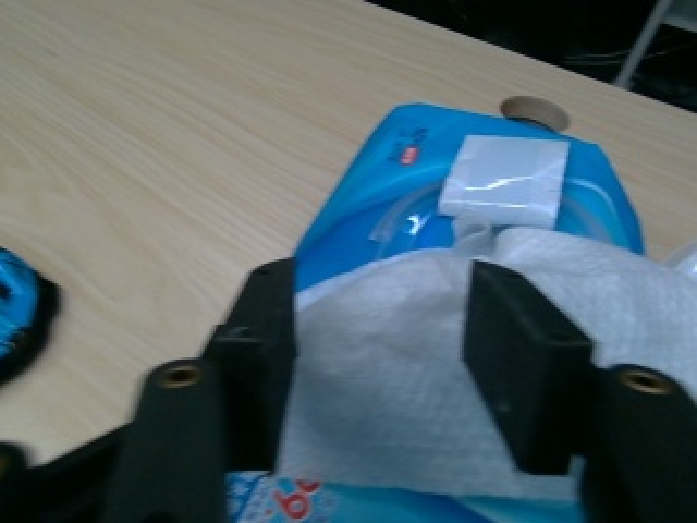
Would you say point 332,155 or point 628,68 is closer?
point 332,155

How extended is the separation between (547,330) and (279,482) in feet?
0.237

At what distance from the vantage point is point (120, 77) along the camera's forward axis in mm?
342

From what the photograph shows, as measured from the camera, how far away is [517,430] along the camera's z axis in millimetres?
74

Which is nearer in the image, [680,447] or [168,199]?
[680,447]

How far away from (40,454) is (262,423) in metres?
0.147

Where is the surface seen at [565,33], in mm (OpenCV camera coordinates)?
(762, -804, 1684)

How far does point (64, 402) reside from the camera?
18.1cm

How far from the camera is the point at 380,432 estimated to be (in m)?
0.094

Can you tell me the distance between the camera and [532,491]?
9.0cm

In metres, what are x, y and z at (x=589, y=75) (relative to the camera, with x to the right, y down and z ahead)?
(0.881, -0.684, 1.753)

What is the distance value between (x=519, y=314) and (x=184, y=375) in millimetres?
52

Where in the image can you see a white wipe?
[386,369]

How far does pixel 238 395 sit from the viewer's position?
69mm

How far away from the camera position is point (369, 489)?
0.098 metres

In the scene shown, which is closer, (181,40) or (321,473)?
(321,473)

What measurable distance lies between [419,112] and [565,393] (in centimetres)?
16.3

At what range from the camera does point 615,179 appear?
16.6 centimetres
